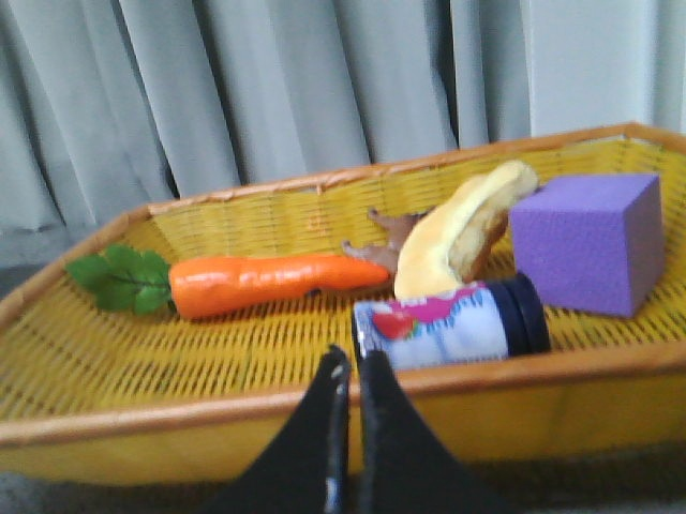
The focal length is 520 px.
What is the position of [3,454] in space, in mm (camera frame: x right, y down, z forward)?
(-119, 73, 183)

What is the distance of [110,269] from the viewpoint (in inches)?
13.23

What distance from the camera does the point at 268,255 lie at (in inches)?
16.36

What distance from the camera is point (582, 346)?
0.847 ft

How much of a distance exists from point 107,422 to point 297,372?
12.5 cm

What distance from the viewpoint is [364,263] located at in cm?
33.3

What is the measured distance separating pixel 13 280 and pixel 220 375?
342mm

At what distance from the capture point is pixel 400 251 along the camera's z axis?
34.3 centimetres

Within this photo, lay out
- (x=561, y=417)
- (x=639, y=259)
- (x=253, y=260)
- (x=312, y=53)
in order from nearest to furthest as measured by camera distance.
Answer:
(x=561, y=417) → (x=639, y=259) → (x=253, y=260) → (x=312, y=53)

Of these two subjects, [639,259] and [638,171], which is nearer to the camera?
[639,259]

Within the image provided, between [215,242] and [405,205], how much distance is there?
6.08 inches

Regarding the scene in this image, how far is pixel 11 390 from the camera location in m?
0.243

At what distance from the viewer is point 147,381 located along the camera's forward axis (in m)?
0.288

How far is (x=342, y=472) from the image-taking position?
0.249 feet

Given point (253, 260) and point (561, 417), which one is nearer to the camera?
point (561, 417)

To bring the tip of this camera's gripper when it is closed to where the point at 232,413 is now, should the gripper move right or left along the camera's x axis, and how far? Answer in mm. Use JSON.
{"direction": "left", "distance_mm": 35}

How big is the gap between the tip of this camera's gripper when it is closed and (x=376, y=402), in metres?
0.030

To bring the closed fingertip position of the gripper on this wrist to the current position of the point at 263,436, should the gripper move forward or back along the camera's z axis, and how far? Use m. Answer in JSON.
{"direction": "forward", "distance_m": 0.051}

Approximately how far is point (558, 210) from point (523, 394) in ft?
0.472

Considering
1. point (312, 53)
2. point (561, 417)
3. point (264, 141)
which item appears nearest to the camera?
point (561, 417)

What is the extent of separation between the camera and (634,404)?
156 millimetres

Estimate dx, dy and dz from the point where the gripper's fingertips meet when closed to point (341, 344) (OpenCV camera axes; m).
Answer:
(-0.004, 0.024, 0.179)

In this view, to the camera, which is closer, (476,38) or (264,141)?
(476,38)

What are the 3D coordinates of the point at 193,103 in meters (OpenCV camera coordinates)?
(-0.174, -0.162, 0.598)

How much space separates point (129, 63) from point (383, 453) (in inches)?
24.03

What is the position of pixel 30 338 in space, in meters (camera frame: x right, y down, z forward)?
(-0.162, 0.048, 0.271)

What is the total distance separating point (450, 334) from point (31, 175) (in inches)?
24.49
